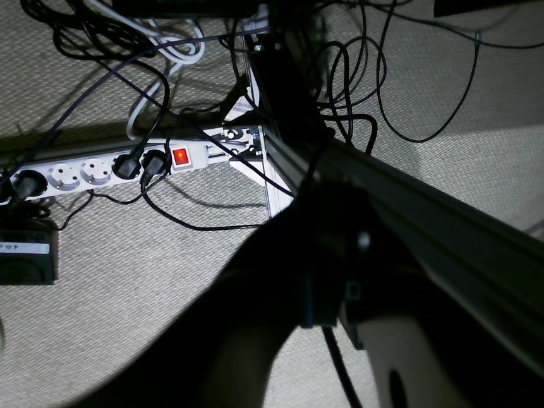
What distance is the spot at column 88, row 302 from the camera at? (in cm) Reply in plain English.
The spot at column 88, row 302 is at a depth of 73.0 cm.
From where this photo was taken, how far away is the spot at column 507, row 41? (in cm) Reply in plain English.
Along the camera's viewing axis, the spot at column 507, row 41 is 62.3 cm out.
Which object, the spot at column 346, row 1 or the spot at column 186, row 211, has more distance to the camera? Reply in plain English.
Measured from the camera, the farther of the spot at column 346, row 1 and the spot at column 186, row 211 is the spot at column 186, row 211.
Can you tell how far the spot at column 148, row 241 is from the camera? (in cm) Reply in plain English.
Relative to the camera, the spot at column 148, row 241 sits at a depth of 69.2 cm.
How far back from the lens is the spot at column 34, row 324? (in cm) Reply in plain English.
The z-distance from the camera to the spot at column 34, row 324 is 73.6 cm.
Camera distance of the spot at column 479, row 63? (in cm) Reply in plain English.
In camera coordinates, the spot at column 479, row 63 has a depth of 63.5 cm.
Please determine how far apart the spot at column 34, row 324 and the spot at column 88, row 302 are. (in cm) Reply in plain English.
The 3D distance between the spot at column 34, row 324 and the spot at column 88, row 302 comes to 10.9 cm.
